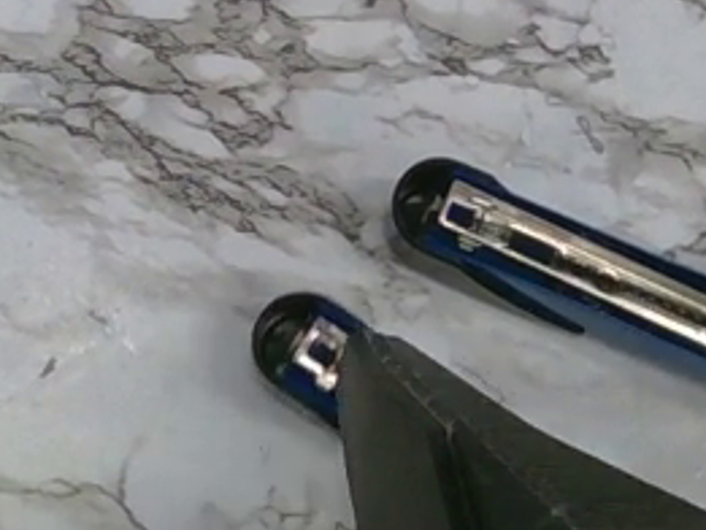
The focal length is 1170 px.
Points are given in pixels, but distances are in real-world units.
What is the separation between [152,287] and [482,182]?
0.095 m

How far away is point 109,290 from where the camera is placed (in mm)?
327

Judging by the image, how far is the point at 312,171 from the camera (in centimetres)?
34.5

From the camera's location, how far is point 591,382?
1.157 ft

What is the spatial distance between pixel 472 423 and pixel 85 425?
0.225m

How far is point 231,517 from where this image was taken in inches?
12.83

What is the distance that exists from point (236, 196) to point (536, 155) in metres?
0.089

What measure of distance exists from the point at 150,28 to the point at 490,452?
0.260m

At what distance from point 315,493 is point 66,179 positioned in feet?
0.369

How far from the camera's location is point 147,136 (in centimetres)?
33.6

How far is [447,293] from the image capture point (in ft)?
1.141

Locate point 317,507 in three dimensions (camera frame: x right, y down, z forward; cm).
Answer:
(-1.1, 6.7, 33.1)

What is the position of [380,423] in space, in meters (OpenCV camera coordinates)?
(0.002, 0.017, 0.133)

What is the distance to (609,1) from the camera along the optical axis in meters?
0.372

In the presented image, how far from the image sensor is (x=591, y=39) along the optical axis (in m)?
0.369

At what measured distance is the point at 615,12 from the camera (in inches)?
14.63

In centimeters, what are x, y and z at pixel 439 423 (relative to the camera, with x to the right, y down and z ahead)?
(0.7, 1.5, 11.4)

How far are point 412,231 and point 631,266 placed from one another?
59mm
